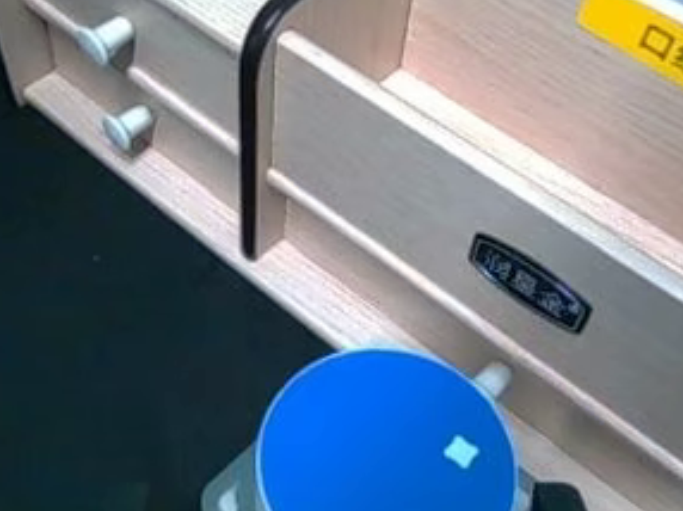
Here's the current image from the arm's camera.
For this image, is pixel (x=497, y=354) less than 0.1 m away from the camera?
no

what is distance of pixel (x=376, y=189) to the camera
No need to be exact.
0.23 m

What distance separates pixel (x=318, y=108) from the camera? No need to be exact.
0.23 m

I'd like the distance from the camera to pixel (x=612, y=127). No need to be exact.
0.24 m

